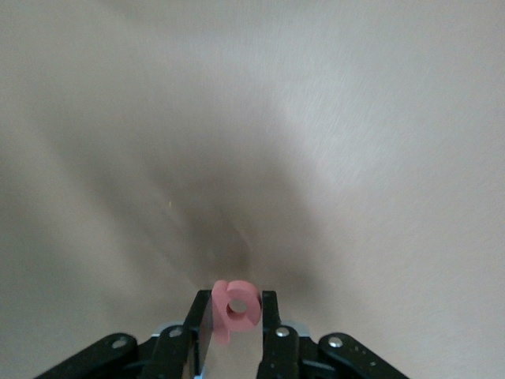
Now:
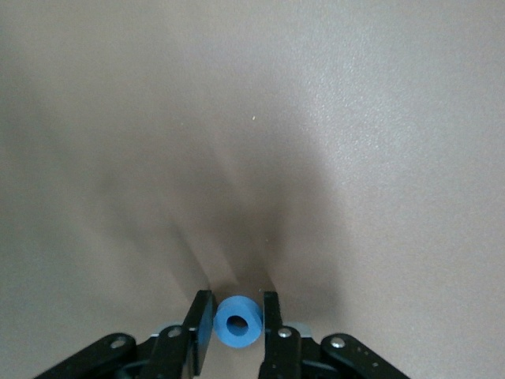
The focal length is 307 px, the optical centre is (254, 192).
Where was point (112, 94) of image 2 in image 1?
[53, 205]
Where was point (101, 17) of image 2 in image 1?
[31, 147]
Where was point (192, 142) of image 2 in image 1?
[126, 232]
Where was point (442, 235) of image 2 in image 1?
[341, 270]
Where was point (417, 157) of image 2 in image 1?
[306, 214]
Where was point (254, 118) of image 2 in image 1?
[171, 205]
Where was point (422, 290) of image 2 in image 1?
[336, 316]
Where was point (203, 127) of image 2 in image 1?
[132, 219]
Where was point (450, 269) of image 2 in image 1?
[354, 295]
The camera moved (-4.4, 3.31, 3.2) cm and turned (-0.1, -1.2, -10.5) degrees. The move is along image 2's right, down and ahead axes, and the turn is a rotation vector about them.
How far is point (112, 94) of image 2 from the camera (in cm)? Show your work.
In image 1: (53, 205)
Lens distortion: small
With the camera's turn undone = (53, 205) rotated by (0.1, 1.2, 10.5) degrees = (63, 169)
Shift in y = 169 - 94 = 75 px
Pixels from centre = 169 - 192 = -23 px
Depth = (focal length * move down - pixels from centre * move ahead) / shift = (307 * 3.31 - (-23) * 3.2) / 75 = (1016.17 - (-73.6)) / 75 = 1089.77 / 75 = 14.5 cm
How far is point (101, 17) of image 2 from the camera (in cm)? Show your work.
In image 1: (31, 147)
Lens distortion: small
With the camera's turn undone = (31, 147) rotated by (0.1, 1.2, 10.5) degrees = (52, 108)
Shift in y = 108 - 17 = 91 px
Pixels from centre = 108 - 192 = -84 px
Depth = (focal length * move down - pixels from centre * move ahead) / shift = (307 * 3.31 - (-84) * 3.2) / 91 = (1016.17 - (-268.8)) / 91 = 1284.97 / 91 = 14.1 cm
